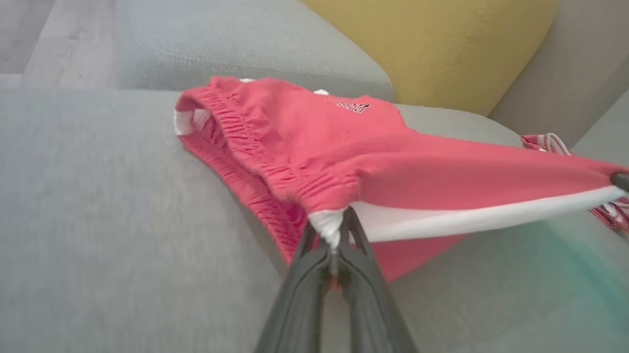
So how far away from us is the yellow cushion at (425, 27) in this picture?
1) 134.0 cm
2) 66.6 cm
2
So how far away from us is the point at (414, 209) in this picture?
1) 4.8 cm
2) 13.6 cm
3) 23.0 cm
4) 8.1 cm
2
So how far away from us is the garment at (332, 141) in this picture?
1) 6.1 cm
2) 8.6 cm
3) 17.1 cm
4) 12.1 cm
3
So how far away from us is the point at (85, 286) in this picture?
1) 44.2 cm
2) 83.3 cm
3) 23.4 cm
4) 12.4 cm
4
